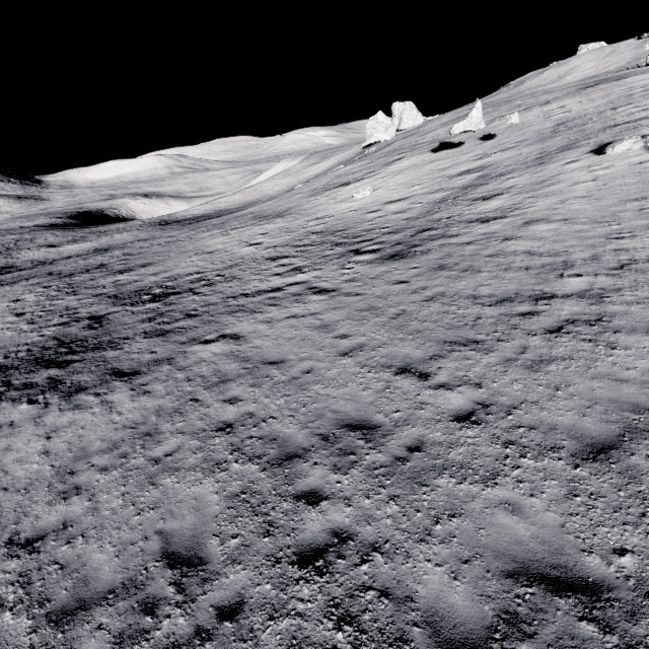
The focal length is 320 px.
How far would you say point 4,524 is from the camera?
7047mm

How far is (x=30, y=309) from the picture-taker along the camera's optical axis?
2302 cm

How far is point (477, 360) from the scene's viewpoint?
853cm

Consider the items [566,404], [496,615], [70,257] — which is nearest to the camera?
[496,615]

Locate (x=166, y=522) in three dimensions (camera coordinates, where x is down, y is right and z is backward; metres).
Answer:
(3.87, -3.08, -6.33)

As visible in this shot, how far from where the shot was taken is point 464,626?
4.11m

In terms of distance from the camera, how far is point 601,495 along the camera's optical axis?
16.7 ft

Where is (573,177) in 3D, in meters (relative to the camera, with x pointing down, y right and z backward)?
(-8.05, 13.68, -17.83)

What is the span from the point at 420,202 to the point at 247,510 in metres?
22.4

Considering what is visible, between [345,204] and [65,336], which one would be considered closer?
[65,336]

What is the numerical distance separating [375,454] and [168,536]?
421 centimetres

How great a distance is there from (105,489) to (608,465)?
395 inches

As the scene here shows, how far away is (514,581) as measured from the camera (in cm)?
440

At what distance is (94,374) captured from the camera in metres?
12.5

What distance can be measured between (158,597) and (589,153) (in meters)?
28.0

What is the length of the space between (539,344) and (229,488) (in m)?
8.33

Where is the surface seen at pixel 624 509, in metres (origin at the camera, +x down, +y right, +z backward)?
(2.77, 4.48, -4.85)

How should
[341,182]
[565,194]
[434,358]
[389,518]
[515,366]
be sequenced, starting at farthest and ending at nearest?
1. [341,182]
2. [565,194]
3. [434,358]
4. [515,366]
5. [389,518]

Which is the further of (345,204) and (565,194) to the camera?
(345,204)

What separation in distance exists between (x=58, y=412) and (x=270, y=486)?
8669 mm

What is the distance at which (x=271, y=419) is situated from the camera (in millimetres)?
8305

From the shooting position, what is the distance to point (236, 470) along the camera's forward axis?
7.11 metres

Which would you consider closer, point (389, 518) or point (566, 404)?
point (389, 518)
